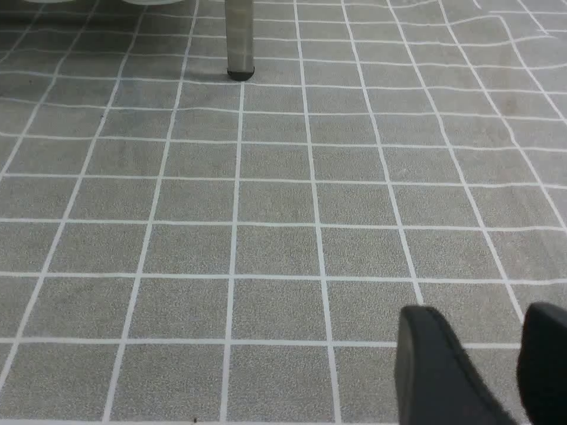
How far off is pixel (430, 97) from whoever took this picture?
About 41 cm
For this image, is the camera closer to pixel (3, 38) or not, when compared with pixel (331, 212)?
No
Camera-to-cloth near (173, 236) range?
About 30 cm
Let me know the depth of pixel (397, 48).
About 46 cm
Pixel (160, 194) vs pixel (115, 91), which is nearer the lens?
Pixel (160, 194)
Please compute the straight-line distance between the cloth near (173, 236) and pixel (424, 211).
About 15 cm
